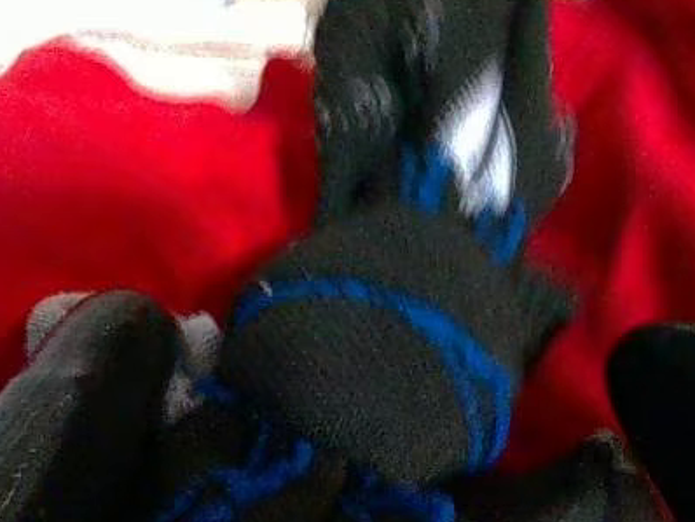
the spot at 481,37 distance to camera: 110 millimetres
camera-to-spot at 385,154 distance: 104 millimetres
depth of the spot at 383,280: 89 millimetres
camera-to-spot at 566,173 distance: 114 millimetres
the spot at 472,482 depth from viewpoint: 83 millimetres
